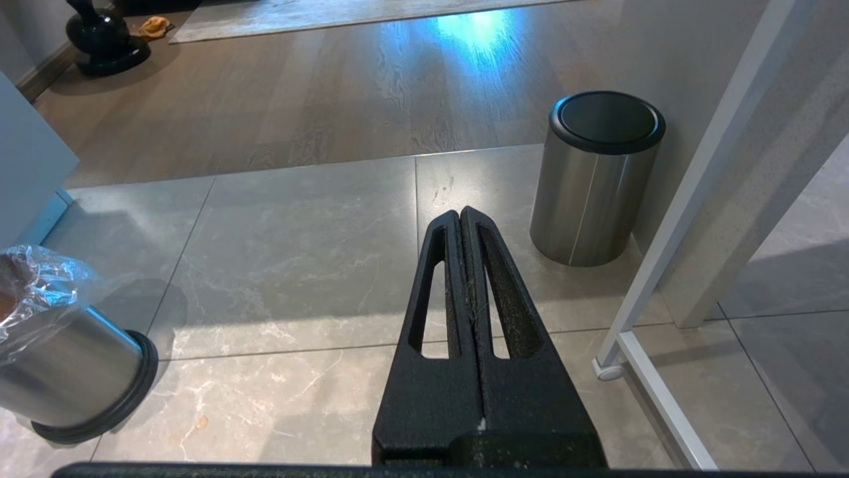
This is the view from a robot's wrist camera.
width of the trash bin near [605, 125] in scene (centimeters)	20
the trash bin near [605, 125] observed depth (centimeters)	77
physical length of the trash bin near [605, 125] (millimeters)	356
